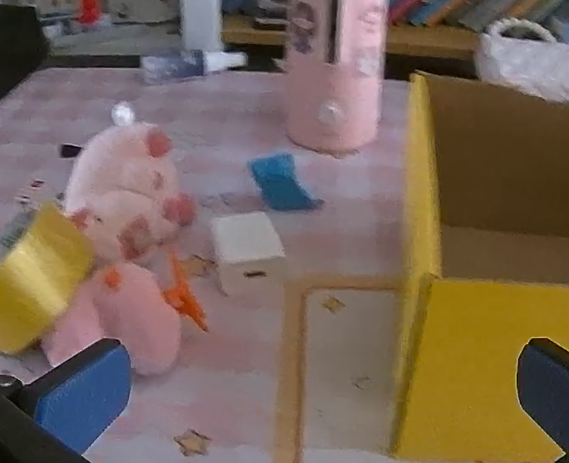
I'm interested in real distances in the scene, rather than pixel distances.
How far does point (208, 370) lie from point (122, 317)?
0.193 ft

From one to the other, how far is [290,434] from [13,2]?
0.88 metres

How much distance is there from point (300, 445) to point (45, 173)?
1.135 feet

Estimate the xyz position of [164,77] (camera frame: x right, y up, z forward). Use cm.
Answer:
(-13.6, 17.2, 67.8)

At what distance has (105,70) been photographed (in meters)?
0.72

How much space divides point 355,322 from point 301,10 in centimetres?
26.9

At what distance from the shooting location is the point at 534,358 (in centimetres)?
12.2

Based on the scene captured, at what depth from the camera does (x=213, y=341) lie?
36.1 cm

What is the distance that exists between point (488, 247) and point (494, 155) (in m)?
0.07

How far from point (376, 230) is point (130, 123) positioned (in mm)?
194

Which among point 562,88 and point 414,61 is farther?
point 414,61

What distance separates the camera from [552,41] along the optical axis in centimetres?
68.8

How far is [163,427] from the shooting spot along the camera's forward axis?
1.009 ft

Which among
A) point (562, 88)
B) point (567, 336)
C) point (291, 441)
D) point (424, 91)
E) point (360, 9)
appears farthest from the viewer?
point (562, 88)

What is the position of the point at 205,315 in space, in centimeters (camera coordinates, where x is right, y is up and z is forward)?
(-4.9, -5.2, 37.9)

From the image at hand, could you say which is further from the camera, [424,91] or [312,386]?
[424,91]

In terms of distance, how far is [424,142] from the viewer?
0.32 meters

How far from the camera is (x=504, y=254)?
43.1 cm

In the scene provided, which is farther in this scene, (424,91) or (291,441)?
(424,91)

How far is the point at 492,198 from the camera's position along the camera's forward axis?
44.3 centimetres

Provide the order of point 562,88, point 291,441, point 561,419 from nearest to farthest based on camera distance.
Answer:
point 561,419
point 291,441
point 562,88

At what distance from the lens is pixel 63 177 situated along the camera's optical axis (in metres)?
0.51

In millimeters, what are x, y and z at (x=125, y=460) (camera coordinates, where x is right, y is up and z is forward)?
(-80, -115, 289)
